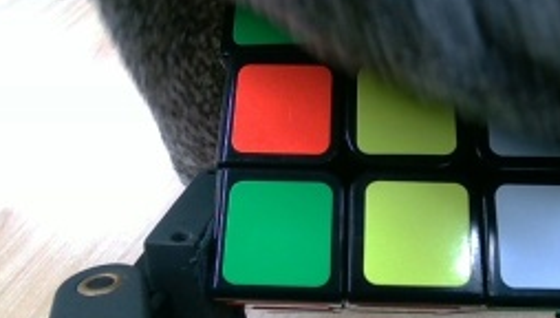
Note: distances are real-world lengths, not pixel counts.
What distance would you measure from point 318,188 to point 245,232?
0.014m

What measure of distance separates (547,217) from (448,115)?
0.023 metres

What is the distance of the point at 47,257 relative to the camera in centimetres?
24.1

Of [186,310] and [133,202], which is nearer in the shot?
[186,310]

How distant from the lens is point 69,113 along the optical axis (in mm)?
310

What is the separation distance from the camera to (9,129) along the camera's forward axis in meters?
0.317

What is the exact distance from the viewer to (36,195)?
271 millimetres

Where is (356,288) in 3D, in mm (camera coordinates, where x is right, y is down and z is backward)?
(12, 20, -73)

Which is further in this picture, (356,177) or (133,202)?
(133,202)

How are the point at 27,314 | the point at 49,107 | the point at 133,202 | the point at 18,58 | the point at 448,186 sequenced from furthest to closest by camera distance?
1. the point at 18,58
2. the point at 49,107
3. the point at 133,202
4. the point at 27,314
5. the point at 448,186

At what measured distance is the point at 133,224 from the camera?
239mm

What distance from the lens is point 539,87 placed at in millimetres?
74

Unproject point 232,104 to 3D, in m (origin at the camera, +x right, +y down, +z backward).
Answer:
(-0.008, -0.009, -0.086)

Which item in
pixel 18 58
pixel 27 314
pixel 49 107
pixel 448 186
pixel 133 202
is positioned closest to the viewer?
pixel 448 186

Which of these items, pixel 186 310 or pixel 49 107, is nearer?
pixel 186 310

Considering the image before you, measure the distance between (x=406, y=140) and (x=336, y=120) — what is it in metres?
0.012

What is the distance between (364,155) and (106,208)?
0.201 meters

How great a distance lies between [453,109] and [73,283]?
0.215 ft

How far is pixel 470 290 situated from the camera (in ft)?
0.229

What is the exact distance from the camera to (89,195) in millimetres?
261

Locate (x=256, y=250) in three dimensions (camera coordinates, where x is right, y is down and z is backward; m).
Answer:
(-0.003, 0.015, -0.077)

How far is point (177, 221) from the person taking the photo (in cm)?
8.3

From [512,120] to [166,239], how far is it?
58mm
